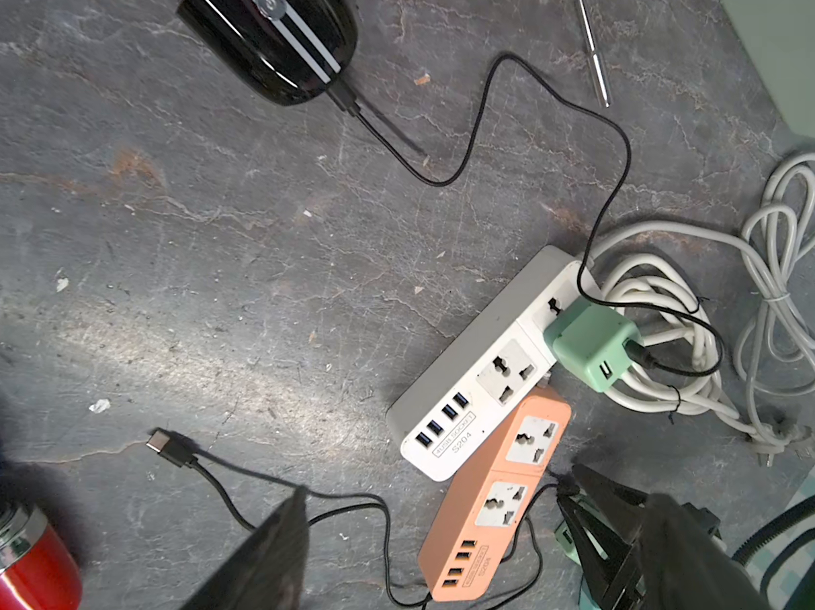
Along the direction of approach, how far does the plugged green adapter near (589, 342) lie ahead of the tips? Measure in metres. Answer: 0.154 metres.
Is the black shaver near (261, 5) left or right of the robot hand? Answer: Left.
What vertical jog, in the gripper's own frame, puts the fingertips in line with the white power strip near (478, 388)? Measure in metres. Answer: 0.095 metres down.
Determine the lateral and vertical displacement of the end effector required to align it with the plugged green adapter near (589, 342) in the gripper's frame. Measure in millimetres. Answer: 68 millimetres to the right / 61 millimetres down.
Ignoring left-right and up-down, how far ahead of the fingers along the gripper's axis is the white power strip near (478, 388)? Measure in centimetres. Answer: 15.7 centimetres.
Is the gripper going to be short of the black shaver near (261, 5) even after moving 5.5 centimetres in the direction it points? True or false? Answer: True.
